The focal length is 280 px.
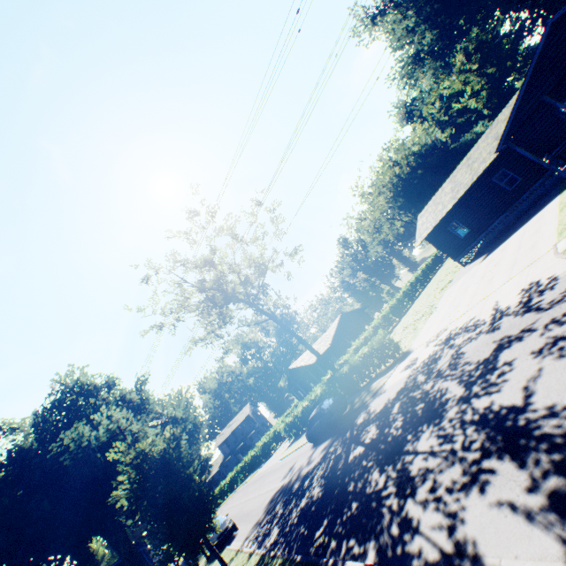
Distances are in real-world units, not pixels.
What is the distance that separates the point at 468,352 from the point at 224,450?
68.6m

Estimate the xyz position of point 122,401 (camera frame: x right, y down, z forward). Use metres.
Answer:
(-22.85, 16.80, 40.28)

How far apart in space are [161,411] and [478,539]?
4443 cm

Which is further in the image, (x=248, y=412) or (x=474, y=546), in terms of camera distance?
(x=248, y=412)

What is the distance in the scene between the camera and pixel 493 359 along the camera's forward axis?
8.31 meters

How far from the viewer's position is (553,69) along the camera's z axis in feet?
49.3

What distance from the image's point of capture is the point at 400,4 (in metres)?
36.8

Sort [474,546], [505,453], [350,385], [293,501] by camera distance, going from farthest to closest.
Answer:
[350,385]
[293,501]
[505,453]
[474,546]

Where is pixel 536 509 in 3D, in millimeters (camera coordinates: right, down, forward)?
(3606, 3228, 4027)

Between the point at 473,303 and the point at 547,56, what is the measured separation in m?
13.7

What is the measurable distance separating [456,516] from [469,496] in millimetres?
425

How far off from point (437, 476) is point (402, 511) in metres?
1.14

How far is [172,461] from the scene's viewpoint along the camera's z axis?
1243 cm

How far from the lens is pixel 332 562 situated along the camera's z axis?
698 cm

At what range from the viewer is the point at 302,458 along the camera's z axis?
68.2 feet

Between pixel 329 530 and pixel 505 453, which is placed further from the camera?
pixel 329 530

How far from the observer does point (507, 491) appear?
4637 millimetres

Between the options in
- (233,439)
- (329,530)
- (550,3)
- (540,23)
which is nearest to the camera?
(329,530)

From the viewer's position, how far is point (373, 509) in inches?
297

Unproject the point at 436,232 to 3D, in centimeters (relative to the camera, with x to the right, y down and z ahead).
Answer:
(1451, -481, 2677)

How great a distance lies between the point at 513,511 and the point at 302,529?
29.1 ft

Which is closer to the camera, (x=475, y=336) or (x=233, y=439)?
(x=475, y=336)

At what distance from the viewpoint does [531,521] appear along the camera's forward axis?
3959mm
